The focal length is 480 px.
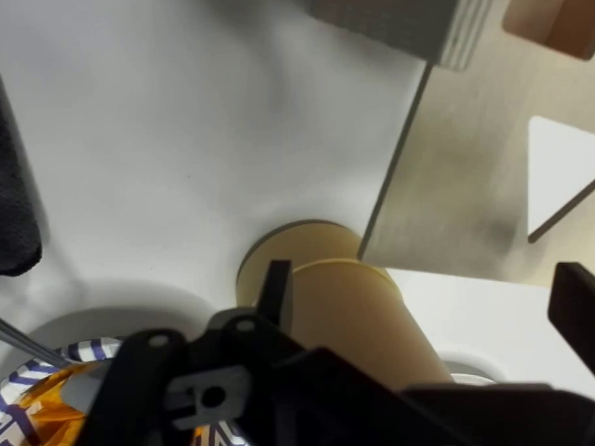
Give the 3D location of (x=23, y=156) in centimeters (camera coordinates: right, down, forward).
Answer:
(-13.2, -3.2, 24.3)

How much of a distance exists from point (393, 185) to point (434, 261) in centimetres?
3.5

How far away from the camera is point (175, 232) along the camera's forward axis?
0.912 ft

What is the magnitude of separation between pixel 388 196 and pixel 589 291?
0.063 metres

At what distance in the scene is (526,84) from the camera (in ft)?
0.464

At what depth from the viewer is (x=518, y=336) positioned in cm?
38.8

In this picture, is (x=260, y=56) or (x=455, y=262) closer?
(x=455, y=262)

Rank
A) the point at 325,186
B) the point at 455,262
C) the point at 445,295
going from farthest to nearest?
the point at 445,295 > the point at 325,186 > the point at 455,262

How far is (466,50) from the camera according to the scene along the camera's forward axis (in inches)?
4.94

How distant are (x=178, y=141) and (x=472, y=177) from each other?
6.21 inches

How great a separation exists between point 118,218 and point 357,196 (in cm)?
13.6

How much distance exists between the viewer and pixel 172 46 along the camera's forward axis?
0.233m

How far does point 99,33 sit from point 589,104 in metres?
0.203

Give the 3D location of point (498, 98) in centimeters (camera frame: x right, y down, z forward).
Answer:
(6.0, -3.7, 14.1)

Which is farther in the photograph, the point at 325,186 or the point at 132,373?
the point at 325,186

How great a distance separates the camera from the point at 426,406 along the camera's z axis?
0.086 m

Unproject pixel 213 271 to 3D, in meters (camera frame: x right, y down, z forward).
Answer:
(-0.050, 0.029, 0.296)

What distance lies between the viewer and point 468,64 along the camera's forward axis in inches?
5.00

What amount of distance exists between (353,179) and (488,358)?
0.706 feet

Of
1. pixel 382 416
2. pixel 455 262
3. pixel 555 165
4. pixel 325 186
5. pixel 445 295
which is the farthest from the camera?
pixel 445 295

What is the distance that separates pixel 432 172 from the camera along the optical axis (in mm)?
149

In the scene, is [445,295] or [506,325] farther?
[506,325]

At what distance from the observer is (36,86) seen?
0.229 m
